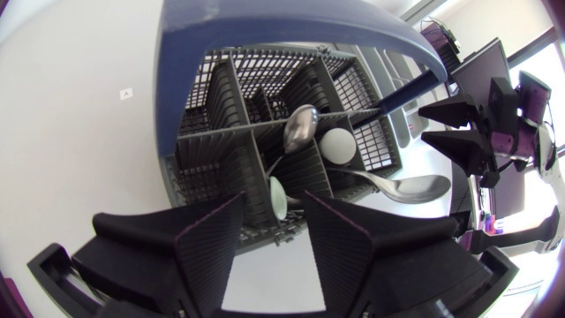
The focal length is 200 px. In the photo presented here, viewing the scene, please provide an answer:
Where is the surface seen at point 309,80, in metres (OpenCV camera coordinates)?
(0.039, -0.071, 0.214)

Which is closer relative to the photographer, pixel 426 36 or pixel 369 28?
pixel 369 28

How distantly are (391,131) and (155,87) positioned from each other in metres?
0.227

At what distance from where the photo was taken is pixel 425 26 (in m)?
0.927

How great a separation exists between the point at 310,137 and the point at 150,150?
0.586 ft

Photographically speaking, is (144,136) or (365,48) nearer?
(144,136)

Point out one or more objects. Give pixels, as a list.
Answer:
- grey mesh wall (221, 97)

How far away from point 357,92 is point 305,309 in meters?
0.307

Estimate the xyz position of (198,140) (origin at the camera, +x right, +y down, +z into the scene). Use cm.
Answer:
(-4.9, -0.3, 12.2)

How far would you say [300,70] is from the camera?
8.46 inches

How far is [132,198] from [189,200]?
68 millimetres

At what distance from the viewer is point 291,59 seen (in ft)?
0.628

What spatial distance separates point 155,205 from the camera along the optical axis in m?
0.186

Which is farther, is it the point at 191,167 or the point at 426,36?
the point at 426,36

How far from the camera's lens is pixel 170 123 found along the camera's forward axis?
0.222ft

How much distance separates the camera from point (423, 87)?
14.6cm

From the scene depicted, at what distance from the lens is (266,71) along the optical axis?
0.659 ft

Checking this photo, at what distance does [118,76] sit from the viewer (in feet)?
0.662
